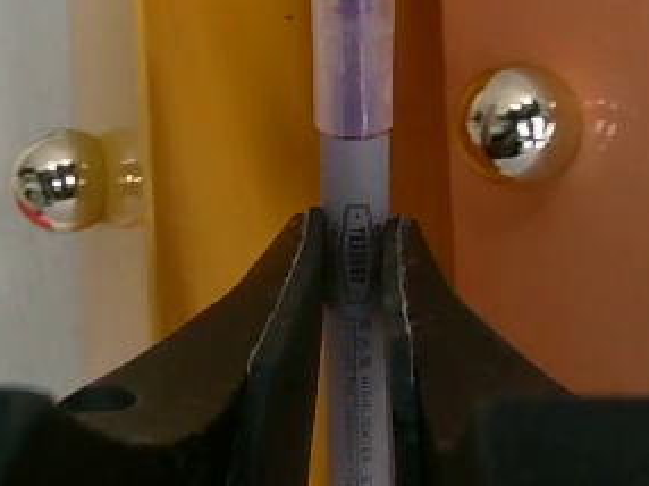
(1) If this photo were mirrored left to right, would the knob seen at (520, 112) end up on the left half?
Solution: yes
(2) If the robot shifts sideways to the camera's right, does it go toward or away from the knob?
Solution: toward
